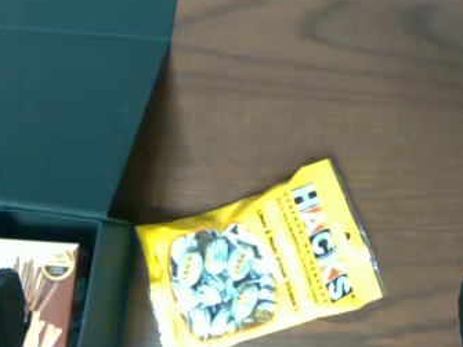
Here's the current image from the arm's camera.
How far should the jaws open to grab the Hello Panda packet in centimeters? Answer in a sentence.
=> I'd say 9.9 centimeters.
What is the maximum extent of the Hello Panda packet in centimeters? Tell me briefly.
=> Approximately 16.9 centimeters.
need distance the brown Pocky box at pixel <40, 261> to the Hello Panda packet at pixel <261, 264>
Use centimeters. Tell me briefly.
=> About 16.8 centimeters, straight-line.
Quick one: depth of the Hello Panda packet in centimeters? Answer in a sentence.
=> It's 33.5 centimeters away.
